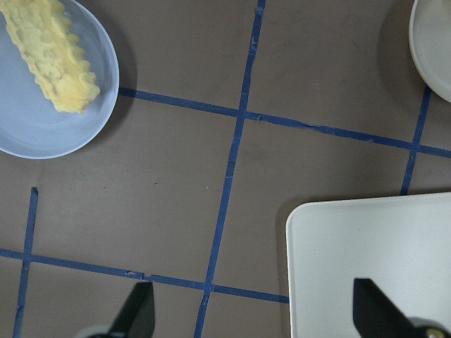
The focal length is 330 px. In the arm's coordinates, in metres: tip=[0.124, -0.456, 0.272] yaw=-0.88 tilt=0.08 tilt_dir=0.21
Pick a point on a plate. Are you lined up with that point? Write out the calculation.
Plate: at (43, 122)
Spot straight below the gripper: (229, 204)
Error right in the picture ~ -0.234 m
Error up in the picture ~ 0.111 m
Picture right, in the arm's axes = (cos(yaw), sin(yaw)) = (cos(-0.88), sin(-0.88)) = (0.637, -0.771)
Picture up, in the arm's axes = (-sin(yaw), cos(yaw)) = (0.771, 0.637)
Move = error right * picture right + error up * picture up = -0.234 * (0.637, -0.771) + 0.111 * (0.771, 0.637) = (-0.063, 0.251) m
Target = tip + move = (0.124, -0.456) + (-0.063, 0.251) = (0.061, -0.205) m
Length of the move = sqrt((-0.063)**2 + 0.251**2) = 0.259 m
Lined up (within 0.02 m)? 0.259 >= 0.02, so no
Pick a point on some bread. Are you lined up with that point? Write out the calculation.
Bread: at (53, 57)
Spot straight below the gripper: (229, 204)
Error right in the picture ~ -0.194 m
Error up in the picture ~ 0.177 m
Picture right, in the arm's axes = (cos(yaw), sin(yaw)) = (cos(-0.88), sin(-0.88)) = (0.637, -0.771)
Picture up, in the arm's axes = (-sin(yaw), cos(yaw)) = (0.771, 0.637)
Move = error right * picture right + error up * picture up = -0.194 * (0.637, -0.771) + 0.177 * (0.771, 0.637) = (0.013, 0.262) m
Target = tip + move = (0.124, -0.456) + (0.013, 0.262) = (0.137, -0.194) m
Length of the move = sqrt(0.013**2 + 0.262**2) = 0.262 m
Lined up (within 0.02 m)? 0.262 >= 0.02, so no
